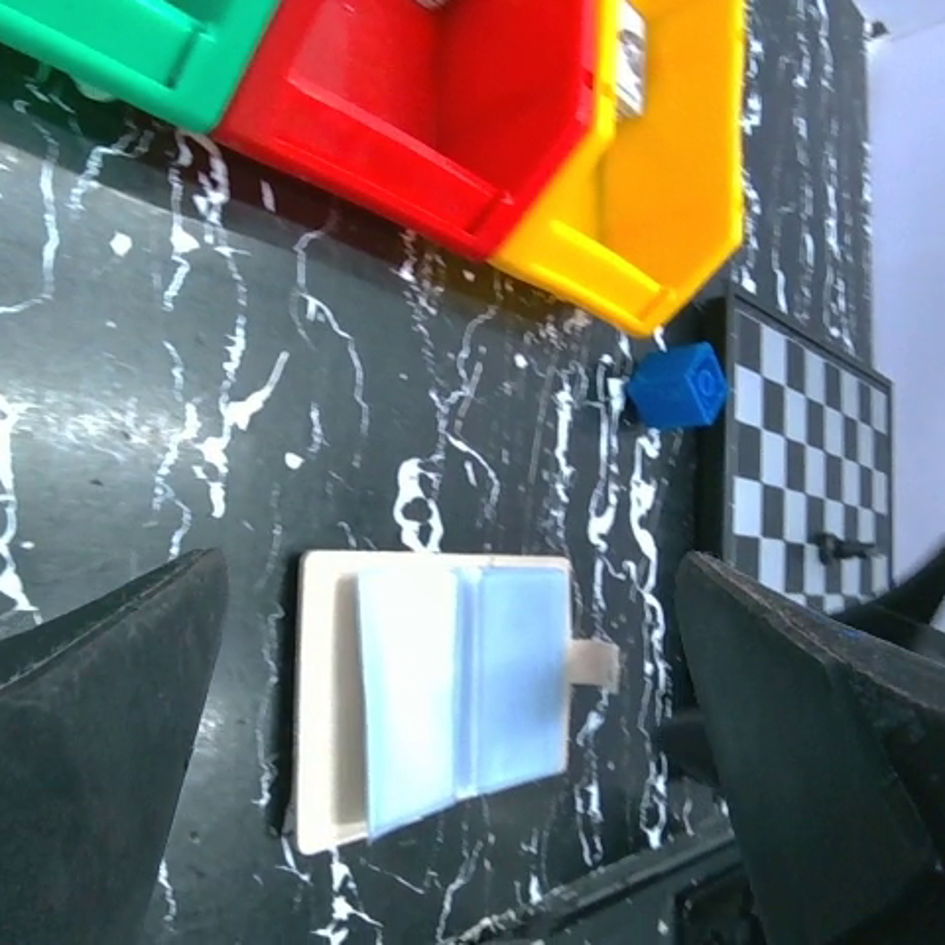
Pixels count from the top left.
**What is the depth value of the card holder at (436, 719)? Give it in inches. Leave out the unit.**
12.4

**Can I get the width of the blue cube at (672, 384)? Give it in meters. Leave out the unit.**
0.056

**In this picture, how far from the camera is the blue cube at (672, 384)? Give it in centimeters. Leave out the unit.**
40.7

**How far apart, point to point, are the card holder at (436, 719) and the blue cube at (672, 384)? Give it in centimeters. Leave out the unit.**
21.3

